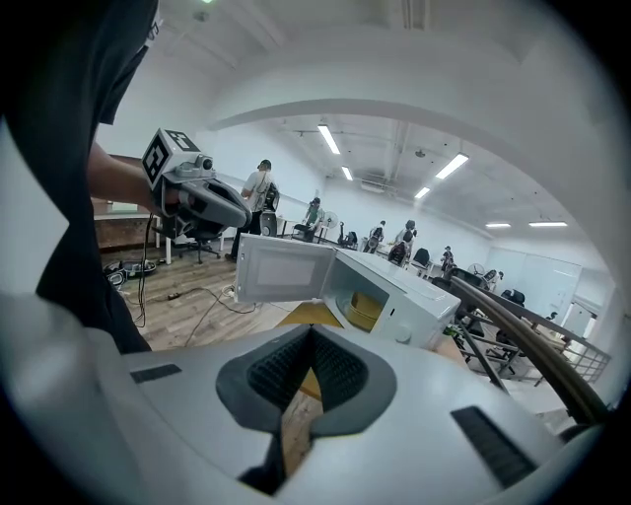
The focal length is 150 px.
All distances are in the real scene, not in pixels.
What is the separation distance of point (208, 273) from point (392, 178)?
596.5 centimetres

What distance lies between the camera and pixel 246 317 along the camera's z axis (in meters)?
1.366

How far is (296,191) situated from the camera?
4.601m

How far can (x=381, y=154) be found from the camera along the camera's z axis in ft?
11.713

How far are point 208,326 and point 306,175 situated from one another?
16.085ft

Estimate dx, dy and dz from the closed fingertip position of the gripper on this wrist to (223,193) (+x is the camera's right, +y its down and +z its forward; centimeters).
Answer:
(-14.1, -14.7, 10.1)

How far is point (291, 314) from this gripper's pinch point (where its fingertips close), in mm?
470

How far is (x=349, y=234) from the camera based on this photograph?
5473 mm

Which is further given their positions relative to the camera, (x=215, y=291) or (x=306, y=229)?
(x=306, y=229)

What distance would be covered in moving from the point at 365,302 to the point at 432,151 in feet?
13.387

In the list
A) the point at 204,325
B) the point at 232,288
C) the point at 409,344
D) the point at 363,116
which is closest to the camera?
the point at 409,344

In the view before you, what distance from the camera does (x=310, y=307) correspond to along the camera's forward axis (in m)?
0.606

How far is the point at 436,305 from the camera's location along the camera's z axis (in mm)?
290

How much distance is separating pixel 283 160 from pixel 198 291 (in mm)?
3683

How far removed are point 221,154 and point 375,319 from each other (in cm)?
330.2

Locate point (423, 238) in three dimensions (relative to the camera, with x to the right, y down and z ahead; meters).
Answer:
(3.952, -0.521, 4.731)

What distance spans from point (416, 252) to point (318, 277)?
562.7 cm

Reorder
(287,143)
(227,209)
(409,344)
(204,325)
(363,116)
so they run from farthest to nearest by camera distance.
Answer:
(287,143) > (363,116) > (204,325) > (409,344) > (227,209)

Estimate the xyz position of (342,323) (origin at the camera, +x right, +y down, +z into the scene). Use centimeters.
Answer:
(10.1, 26.3, 51.8)

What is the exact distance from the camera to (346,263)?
54.6 centimetres

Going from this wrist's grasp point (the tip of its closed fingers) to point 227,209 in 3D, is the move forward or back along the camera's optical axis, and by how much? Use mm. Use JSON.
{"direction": "forward", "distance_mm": 67}

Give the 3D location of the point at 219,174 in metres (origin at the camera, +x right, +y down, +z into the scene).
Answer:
(-1.823, -1.491, 2.349)

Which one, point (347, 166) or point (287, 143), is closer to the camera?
point (287, 143)

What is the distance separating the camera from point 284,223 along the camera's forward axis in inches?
176.69

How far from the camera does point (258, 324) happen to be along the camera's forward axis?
133.3cm

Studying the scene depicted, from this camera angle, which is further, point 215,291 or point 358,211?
point 358,211

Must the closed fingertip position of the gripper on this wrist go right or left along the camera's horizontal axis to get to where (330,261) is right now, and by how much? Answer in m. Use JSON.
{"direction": "right", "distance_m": 0.072}
